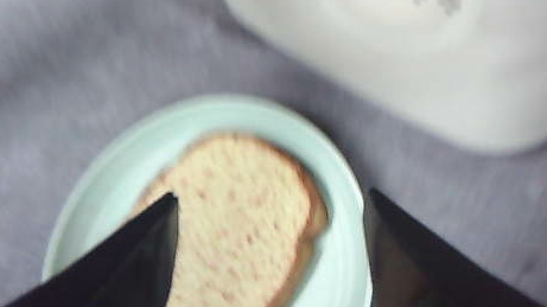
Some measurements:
### Tell me the gap between the fingertips and the plate located at (118, 176). No need to be exact. Answer in a sentence.
The Euclidean distance from the gripper fingertips to the plate located at (118, 176) is 26 centimetres.

### Horizontal alignment with the bread located at (235, 237) requires moving which way, left or right? Answer in a sentence.
Horizontally, the bread located at (235, 237) is offset from the gripper to the left.

### The toaster located at (389, 21), relative to the gripper: left side or right side? Answer in a sentence.
Relative to my fingers, the toaster located at (389, 21) is on my right.

### Teleop check — nudging the hand 20 centimetres forward, would it still be short of the toaster located at (389, 21)? Write 1 for yes and 0 for no.
0

### vertical distance from gripper axis to the bread located at (235, 237) (tool frame)? No need to be exact. Answer in a sentence.
In the end effector frame, the vertical misalignment between the approach axis and the bread located at (235, 237) is 12 centimetres down.

### Looking down the gripper's axis, how far ahead of the tips is the bread located at (235, 237)? No need to be exact. Answer in a sentence.
The approach-axis offset between the TCP and the bread located at (235, 237) is 15 centimetres.

